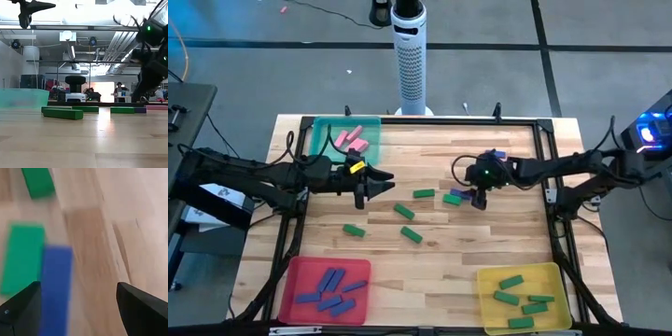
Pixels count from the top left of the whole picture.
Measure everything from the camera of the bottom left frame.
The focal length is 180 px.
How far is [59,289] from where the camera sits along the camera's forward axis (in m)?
0.14

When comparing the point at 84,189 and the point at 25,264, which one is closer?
the point at 25,264

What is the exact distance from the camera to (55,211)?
0.18 metres

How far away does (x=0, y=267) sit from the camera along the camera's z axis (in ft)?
0.50

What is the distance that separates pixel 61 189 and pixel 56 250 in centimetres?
7.1

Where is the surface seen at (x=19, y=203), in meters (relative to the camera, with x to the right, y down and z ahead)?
(-0.064, -0.048, 0.178)

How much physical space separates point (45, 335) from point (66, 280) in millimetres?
43

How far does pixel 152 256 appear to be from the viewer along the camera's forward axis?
17.2 cm

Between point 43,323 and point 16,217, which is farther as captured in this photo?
point 16,217

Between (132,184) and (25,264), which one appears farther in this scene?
(132,184)

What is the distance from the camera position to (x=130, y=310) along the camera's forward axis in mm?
92

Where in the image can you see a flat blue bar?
(55, 292)

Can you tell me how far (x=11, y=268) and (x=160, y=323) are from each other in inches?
4.43

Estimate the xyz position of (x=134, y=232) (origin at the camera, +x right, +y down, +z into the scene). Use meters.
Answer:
(0.047, -0.018, 0.179)

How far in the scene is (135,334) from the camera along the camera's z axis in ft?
0.29

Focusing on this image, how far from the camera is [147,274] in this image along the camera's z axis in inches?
6.50

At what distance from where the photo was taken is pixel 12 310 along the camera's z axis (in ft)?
0.22
